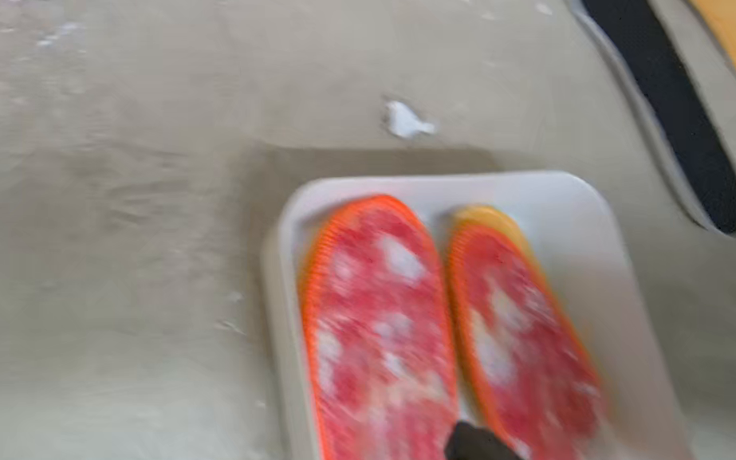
- how far past the spot at x=400, y=74 is the spot at x=705, y=440, depth-wise
[mm] No need to be exact. Tell me briefly.
- By about 51 mm.
- delta depth the spot at x=520, y=166 vs the spot at x=184, y=347 in mm? No need to be exact. Tell me briefly.
- By about 142 mm.
- Depth to the spot at x=320, y=416, please. [mm] No need to be exact. Tell me briefly.
- About 220 mm.
- camera to the spot at x=83, y=449 distance pls
[mm] No need to be exact. Tell me briefly.
- 191 mm, roughly.
- Check whether the distance from the camera to the spot at x=513, y=190 exceeds 700 mm. True or false?
- false
